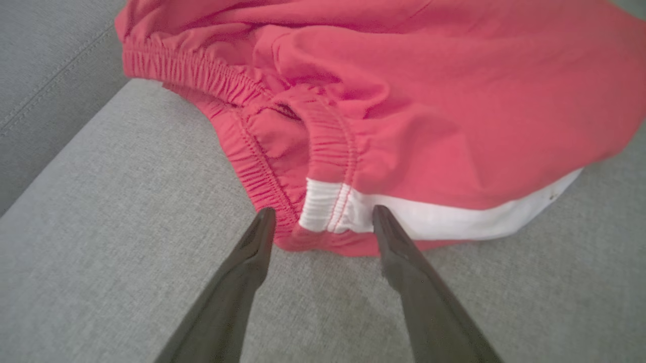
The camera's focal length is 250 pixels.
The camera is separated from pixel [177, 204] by 137 mm.
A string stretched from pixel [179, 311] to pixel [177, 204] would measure 56 mm.
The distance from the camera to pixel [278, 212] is 122 mm.
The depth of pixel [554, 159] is 114 mm.
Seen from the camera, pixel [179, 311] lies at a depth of 115 mm.
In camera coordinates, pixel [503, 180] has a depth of 109 mm.
